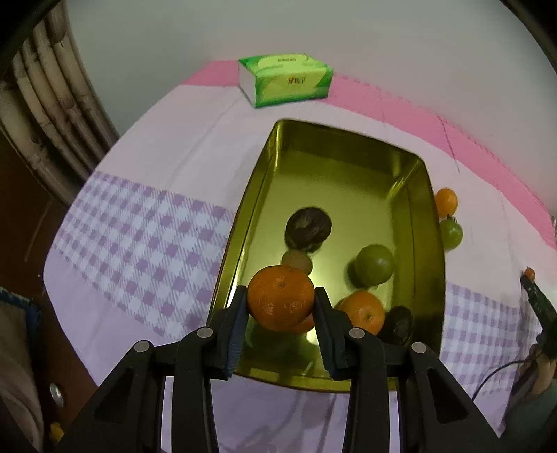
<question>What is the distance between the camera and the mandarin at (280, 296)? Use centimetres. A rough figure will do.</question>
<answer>10 cm, roughly.</answer>
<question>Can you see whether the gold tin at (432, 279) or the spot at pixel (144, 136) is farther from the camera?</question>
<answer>The spot at pixel (144, 136).</answer>
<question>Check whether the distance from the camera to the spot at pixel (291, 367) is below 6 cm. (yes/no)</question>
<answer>No.</answer>
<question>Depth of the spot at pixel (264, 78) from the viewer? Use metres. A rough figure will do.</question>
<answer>The depth is 0.24 m.</answer>
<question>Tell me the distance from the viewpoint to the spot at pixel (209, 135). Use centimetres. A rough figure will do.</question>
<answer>Depth: 26 cm.</answer>
